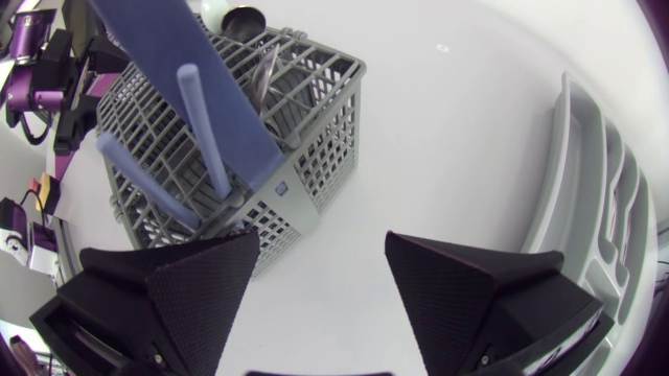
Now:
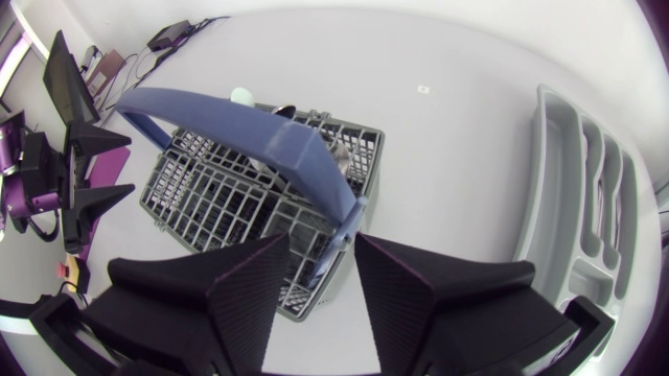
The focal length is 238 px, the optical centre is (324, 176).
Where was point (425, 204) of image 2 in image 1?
[429, 155]
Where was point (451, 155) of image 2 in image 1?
[463, 113]
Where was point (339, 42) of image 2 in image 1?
out of view
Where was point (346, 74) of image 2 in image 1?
[363, 22]
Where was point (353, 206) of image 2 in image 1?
moved
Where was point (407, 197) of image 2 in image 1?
[408, 143]
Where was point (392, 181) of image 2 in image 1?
[393, 122]
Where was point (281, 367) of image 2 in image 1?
hidden
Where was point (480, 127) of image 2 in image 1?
[498, 97]
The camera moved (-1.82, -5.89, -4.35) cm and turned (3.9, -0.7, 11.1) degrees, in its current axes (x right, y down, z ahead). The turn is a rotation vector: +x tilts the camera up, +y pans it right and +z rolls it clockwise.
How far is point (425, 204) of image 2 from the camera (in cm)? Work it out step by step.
In image 1: (429, 155)
Lens distortion: too large to triangulate
Estimated depth ≈ 26.2 cm
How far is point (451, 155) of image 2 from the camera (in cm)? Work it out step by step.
In image 1: (463, 113)
Lens distortion: too large to triangulate
Estimated depth ≈ 28.1 cm
